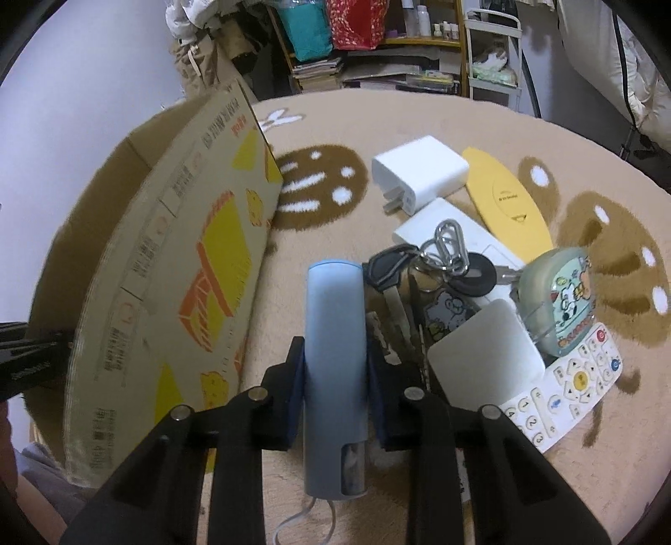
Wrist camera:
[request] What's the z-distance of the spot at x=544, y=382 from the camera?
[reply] 9.5 centimetres
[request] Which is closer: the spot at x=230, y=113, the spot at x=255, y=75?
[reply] the spot at x=230, y=113
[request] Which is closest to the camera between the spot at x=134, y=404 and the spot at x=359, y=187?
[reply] the spot at x=134, y=404
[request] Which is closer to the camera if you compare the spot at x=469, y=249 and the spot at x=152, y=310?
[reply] the spot at x=152, y=310
